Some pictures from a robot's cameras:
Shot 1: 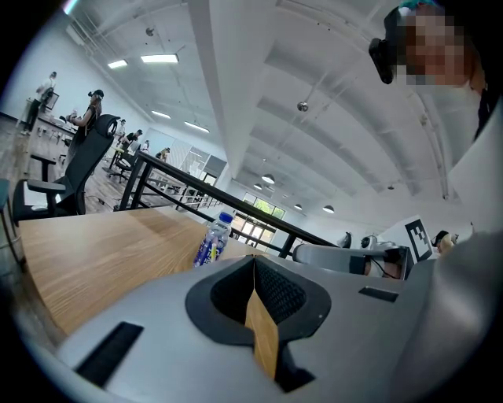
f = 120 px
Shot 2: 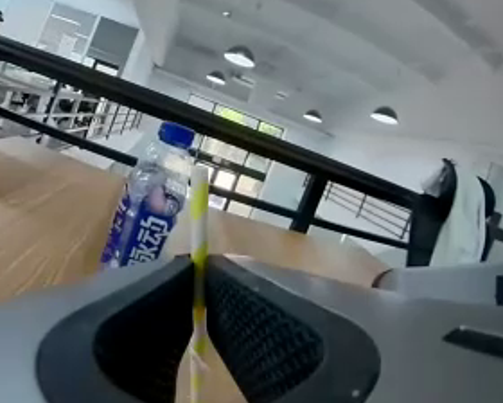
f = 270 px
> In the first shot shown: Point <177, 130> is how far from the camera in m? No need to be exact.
4.6m
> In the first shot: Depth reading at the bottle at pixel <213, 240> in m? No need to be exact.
0.3m
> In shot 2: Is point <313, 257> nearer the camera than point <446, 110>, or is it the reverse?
point <313, 257>
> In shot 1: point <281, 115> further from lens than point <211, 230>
yes
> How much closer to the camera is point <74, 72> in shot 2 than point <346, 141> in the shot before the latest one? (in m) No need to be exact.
2.0m
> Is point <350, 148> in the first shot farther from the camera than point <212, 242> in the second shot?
yes
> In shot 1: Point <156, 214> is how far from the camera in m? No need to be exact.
0.5m
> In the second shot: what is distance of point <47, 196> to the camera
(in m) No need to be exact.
0.4m
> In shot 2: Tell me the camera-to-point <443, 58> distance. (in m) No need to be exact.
4.2m
